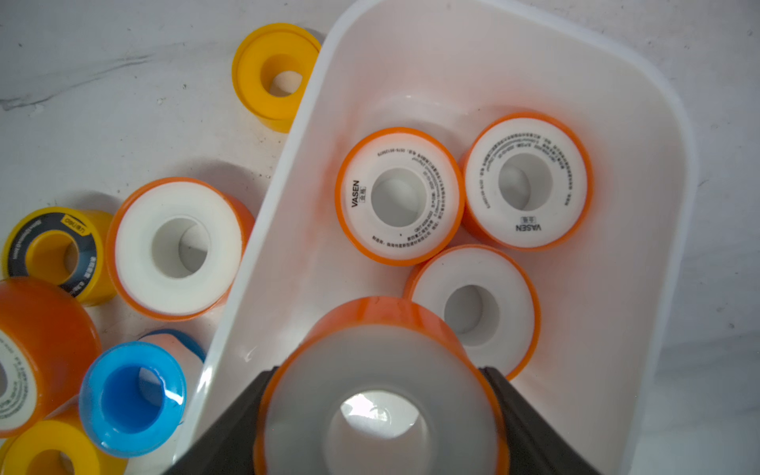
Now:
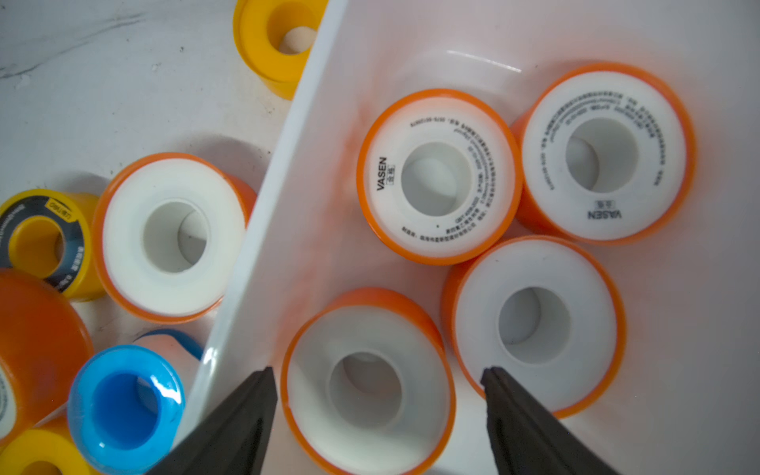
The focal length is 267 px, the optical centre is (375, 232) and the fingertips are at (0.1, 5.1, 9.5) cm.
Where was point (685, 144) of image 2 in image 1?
[586, 174]
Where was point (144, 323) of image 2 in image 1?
[150, 322]
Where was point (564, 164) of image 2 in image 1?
[497, 188]
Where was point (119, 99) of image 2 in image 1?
[127, 128]
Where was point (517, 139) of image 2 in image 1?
[461, 168]
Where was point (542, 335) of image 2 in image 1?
[484, 323]
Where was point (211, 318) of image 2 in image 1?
[207, 318]
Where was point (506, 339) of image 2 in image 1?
[456, 328]
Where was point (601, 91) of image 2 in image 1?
[524, 133]
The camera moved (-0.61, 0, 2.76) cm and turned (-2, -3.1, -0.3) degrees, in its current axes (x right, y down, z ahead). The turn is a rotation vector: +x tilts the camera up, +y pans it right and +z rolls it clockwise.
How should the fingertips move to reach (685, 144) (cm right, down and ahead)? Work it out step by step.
Same point in image 1: (586, 174)
Lens distortion: small
Without the rotation = (586, 174) rotated by (2, 3.1, 0.3) degrees = (613, 162)
Parallax in x = 613 − 685 = -72 px
Pixels from centre = 613 − 375 = 238 px
Depth = (focal length × move right − pixels from centre × move ahead) / parallax = (267 × (-0.61) − 238 × 2.76) / (-72) = (-162.87 − 656.88) / (-72) = -819.75 / (-72) = 11.4 cm
Right of the camera ≈ 13.3 cm
Down from the camera ≈ -3.5 cm
Offset = (right, down, depth) − fingertips = (13.3, -3.5, 11.4) − (0.1, 5.1, 9.5) = (13.2, -8.6, 1.9) cm
Would the fingertips close on that exact spot? no
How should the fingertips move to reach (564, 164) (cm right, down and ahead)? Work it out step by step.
Same point in image 1: (497, 188)
Lens distortion: small
Without the rotation = (497, 188) rotated by (2, 3.1, 0.3) degrees = (516, 178)
Parallax in x = 516 − 564 = -48 px
Pixels from centre = 516 − 375 = 141 px
Depth = (focal length × move right − pixels from centre × move ahead) / parallax = (267 × (-0.61) − 141 × 2.76) / (-48) = (-162.87 − 389.16) / (-48) = -552.03 / (-48) = 11.5 cm
Right of the camera ≈ 8.2 cm
Down from the camera ≈ -2.7 cm
Offset = (right, down, depth) − fingertips = (8.2, -2.7, 11.5) − (0.1, 5.1, 9.5) = (8.1, -7.8, 2.0) cm
Would the fingertips close on that exact spot? no
